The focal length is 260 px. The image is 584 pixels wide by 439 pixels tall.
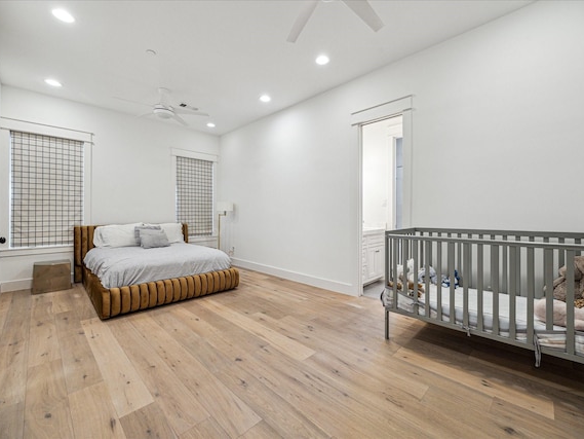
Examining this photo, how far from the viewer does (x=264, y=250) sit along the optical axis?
199 inches

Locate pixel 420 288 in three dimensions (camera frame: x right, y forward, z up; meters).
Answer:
(1.16, 2.36, -0.62)

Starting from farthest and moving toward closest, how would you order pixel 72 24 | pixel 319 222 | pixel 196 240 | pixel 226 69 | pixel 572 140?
pixel 196 240 > pixel 319 222 > pixel 226 69 > pixel 72 24 > pixel 572 140

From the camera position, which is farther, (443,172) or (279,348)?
(443,172)

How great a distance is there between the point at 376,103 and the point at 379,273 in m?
2.59

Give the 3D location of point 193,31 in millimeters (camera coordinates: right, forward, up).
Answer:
(-976, 2668, 1872)

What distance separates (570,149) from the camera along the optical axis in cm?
211

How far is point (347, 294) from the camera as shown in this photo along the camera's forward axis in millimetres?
3640

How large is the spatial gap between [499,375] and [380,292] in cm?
199

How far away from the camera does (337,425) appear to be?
4.67 ft

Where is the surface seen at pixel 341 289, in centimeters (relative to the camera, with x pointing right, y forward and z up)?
(70, 372, -98)

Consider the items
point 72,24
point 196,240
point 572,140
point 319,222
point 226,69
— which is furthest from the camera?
point 196,240

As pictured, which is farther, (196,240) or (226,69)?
(196,240)

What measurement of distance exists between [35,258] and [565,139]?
6.57 m

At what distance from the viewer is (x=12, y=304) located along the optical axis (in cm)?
335

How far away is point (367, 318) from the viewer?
286 cm

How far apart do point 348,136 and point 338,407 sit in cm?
310

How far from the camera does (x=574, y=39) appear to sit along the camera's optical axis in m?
2.09

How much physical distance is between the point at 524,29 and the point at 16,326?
5.57 m

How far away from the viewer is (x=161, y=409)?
1.57 meters

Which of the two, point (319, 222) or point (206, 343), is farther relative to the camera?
point (319, 222)

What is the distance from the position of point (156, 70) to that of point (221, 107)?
1.26 metres

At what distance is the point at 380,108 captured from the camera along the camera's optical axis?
129 inches
